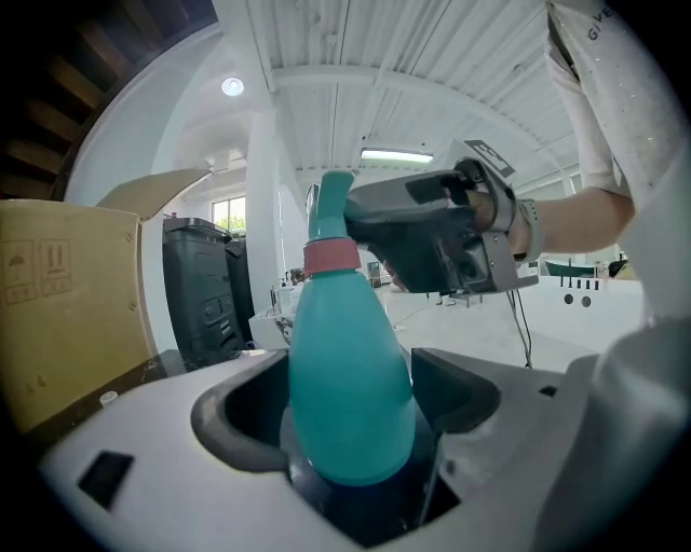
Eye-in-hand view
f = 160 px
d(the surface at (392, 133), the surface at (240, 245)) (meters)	2.48
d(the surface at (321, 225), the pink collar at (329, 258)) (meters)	0.02
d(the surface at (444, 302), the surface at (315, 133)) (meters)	3.72
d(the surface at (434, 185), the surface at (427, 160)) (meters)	2.85
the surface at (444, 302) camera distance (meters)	3.06
